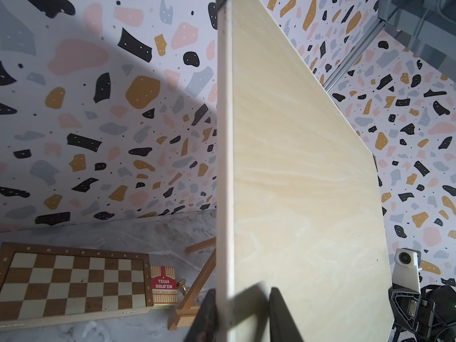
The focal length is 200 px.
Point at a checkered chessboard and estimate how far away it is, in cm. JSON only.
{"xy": [67, 284], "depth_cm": 33.6}
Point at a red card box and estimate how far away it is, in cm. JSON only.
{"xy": [164, 285], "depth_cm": 46.8}
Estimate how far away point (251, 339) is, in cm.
7.8
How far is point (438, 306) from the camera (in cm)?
40.1
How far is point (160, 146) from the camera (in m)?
0.48
